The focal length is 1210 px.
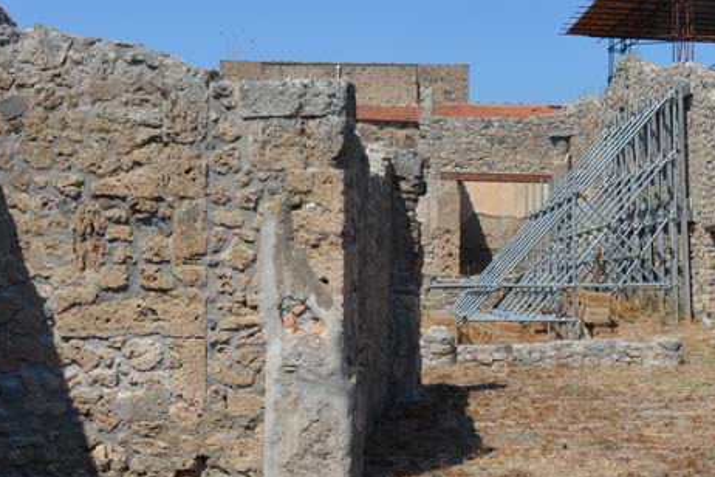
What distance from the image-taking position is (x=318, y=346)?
7.71 m

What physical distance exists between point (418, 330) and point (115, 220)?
522cm

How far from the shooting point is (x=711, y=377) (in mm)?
13933

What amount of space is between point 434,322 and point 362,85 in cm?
1958

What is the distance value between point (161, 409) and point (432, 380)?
6.81m

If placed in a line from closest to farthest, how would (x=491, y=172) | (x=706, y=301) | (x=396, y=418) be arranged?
(x=396, y=418), (x=706, y=301), (x=491, y=172)

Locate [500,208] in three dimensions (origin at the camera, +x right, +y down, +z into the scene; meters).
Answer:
(3.43, -0.73, 28.82)

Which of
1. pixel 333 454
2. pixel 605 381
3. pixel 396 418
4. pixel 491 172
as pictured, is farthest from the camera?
pixel 491 172

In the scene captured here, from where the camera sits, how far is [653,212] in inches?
844

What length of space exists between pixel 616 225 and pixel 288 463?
1501 centimetres

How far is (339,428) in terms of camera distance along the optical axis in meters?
7.71

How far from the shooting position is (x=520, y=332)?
18921mm

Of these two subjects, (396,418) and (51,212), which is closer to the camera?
(51,212)

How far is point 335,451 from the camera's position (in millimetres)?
7718

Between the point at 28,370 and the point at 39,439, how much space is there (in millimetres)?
444

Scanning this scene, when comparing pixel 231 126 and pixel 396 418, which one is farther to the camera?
pixel 396 418

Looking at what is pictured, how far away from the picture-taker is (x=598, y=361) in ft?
50.8

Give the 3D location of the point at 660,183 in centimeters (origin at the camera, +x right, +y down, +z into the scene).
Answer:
(542, -99, 2123)

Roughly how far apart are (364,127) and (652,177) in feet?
30.3

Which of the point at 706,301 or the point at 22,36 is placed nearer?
the point at 22,36

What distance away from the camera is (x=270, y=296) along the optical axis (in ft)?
25.5

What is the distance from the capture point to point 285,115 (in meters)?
7.78

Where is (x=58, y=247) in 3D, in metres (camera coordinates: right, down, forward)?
(-1.89, 0.06, 8.01)
